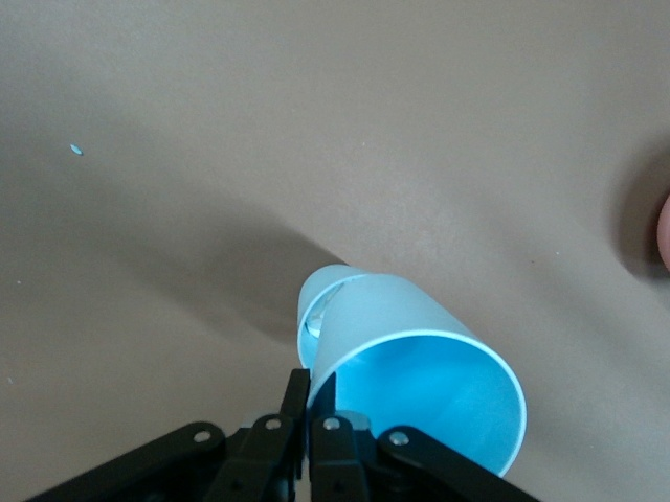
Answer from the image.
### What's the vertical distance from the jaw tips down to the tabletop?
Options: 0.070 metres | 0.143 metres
0.143 metres

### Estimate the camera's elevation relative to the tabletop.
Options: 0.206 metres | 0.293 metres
0.293 metres

